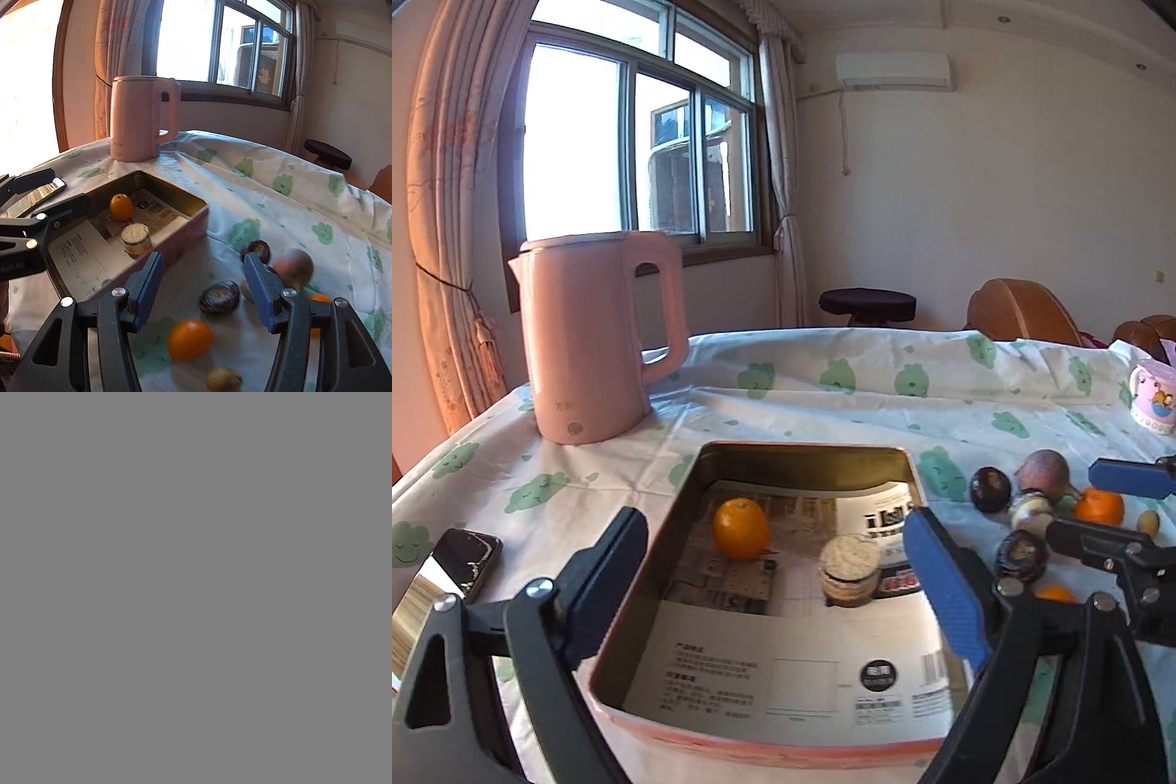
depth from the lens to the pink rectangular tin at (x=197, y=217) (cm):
21
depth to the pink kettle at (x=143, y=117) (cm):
40
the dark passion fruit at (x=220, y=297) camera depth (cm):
15
